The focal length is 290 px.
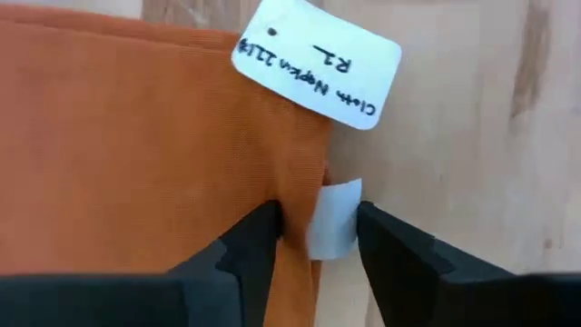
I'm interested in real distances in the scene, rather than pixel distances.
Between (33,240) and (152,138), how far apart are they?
0.052 meters

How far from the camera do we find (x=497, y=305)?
0.144ft

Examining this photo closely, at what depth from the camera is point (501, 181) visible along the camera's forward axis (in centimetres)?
9.0

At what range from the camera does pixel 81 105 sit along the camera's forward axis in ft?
0.290

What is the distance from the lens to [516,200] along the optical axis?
0.091 m

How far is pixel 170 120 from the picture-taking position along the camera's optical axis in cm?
9.2

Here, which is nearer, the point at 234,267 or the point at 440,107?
the point at 234,267

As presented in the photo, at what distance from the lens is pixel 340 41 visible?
0.080 m

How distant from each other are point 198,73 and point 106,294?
0.232ft

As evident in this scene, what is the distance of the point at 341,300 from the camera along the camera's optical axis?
0.099m

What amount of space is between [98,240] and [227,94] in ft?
0.212

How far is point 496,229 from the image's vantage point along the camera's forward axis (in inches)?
3.66

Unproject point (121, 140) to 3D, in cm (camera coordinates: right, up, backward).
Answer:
(-5.4, 0.8, -9.2)

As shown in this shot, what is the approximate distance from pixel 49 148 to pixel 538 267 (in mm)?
162

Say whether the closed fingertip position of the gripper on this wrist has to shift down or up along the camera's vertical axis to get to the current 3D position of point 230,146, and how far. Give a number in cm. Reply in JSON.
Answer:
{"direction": "up", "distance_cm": 2.5}

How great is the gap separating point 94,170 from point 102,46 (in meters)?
0.038

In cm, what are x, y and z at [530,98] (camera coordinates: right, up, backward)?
(6.9, 2.0, -8.5)

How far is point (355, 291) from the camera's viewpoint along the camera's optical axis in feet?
0.324

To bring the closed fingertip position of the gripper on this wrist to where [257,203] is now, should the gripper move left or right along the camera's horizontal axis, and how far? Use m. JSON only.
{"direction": "left", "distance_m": 0.022}

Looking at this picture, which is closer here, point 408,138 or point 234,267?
point 234,267

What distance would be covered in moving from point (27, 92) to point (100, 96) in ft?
0.065

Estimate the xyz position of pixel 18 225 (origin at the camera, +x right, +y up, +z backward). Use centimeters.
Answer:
(-8.8, -1.9, -9.3)

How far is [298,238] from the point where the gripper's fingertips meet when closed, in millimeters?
16

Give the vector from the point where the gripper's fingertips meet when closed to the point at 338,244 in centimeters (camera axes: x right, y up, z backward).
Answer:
(0.5, -0.6, 1.4)
